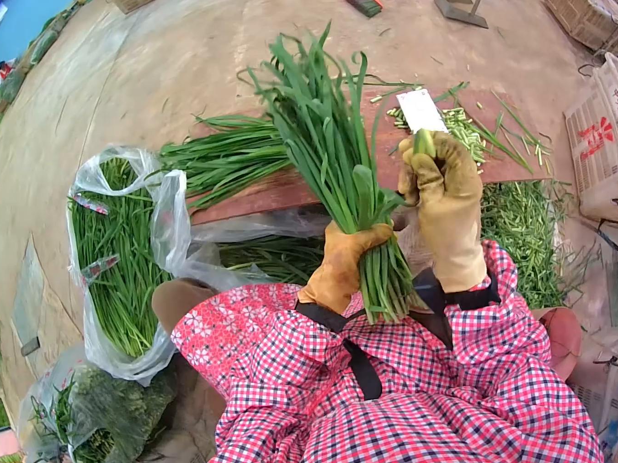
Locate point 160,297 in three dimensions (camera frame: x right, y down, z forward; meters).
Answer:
(-0.278, 0.115, 0.457)

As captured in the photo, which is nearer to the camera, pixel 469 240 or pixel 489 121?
pixel 469 240

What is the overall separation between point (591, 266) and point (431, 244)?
1.240m

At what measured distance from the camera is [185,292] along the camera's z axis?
49.3 centimetres

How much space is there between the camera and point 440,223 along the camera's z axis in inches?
9.10

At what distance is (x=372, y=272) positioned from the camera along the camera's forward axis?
1.200 feet

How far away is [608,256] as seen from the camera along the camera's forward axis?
2.494 ft

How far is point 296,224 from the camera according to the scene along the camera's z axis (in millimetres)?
637

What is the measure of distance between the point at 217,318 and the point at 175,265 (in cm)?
15.9

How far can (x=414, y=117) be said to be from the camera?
55.7 centimetres

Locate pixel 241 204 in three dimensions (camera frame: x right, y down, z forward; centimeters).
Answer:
(-14.7, -6.0, 60.1)

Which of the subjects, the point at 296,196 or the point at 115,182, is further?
the point at 115,182

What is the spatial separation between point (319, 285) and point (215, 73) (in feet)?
4.063

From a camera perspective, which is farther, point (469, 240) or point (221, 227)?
point (221, 227)

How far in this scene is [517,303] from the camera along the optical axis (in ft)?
0.894

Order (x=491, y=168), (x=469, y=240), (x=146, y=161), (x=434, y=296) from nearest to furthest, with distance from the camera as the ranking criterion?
1. (x=469, y=240)
2. (x=434, y=296)
3. (x=491, y=168)
4. (x=146, y=161)

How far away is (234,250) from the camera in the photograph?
0.813 meters

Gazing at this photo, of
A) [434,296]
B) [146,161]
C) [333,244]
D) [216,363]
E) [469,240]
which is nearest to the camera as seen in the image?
[469,240]

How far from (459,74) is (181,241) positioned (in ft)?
4.150

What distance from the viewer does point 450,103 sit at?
0.583 m

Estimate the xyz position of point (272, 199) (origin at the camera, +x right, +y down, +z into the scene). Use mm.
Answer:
(-79, -69, 593)

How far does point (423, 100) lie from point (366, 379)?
587mm

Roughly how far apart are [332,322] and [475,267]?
0.200 m
